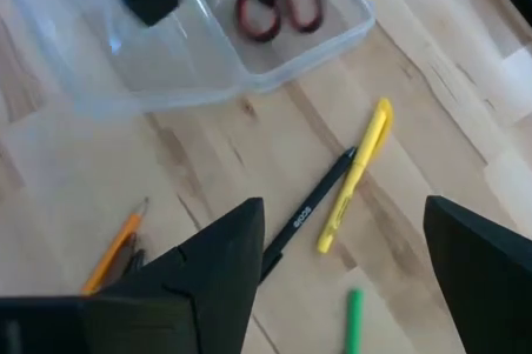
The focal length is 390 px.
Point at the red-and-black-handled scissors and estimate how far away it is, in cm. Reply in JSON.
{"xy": [278, 11], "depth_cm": 34.2}
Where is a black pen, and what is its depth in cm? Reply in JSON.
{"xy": [308, 206], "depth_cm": 30.2}
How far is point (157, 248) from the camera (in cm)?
28.7
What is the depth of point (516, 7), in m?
0.375
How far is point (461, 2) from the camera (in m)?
0.368
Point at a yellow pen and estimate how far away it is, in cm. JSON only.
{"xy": [353, 178], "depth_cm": 30.9}
